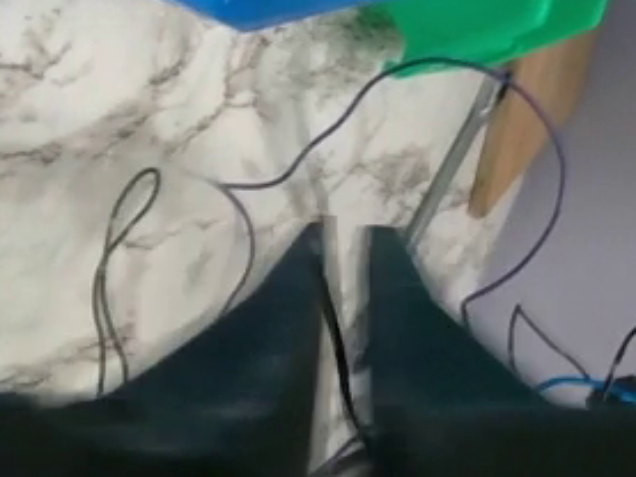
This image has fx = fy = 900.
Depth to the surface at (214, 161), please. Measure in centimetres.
32.7 cm.
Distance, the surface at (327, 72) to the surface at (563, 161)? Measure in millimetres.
530 mm.
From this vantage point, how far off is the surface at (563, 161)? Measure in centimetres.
85.1 cm.
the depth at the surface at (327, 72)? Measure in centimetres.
37.5 cm.
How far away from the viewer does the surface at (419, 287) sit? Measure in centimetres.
11.0 cm.
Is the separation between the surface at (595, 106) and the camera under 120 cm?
Yes.
